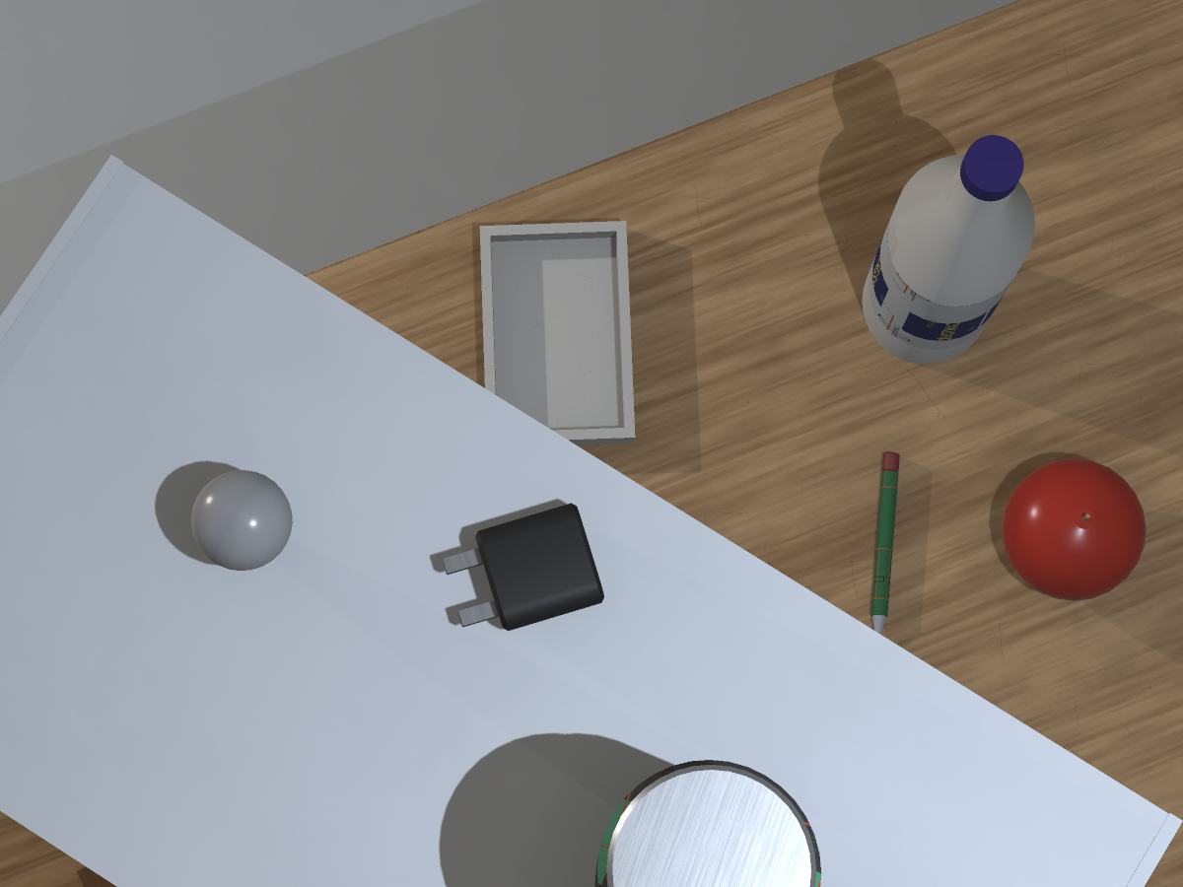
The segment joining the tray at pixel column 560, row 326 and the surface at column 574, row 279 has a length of 3 cm.
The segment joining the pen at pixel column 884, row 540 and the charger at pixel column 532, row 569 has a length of 62 cm.
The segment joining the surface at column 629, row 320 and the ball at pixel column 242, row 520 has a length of 65 cm.
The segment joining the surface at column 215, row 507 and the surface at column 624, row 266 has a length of 66 cm.
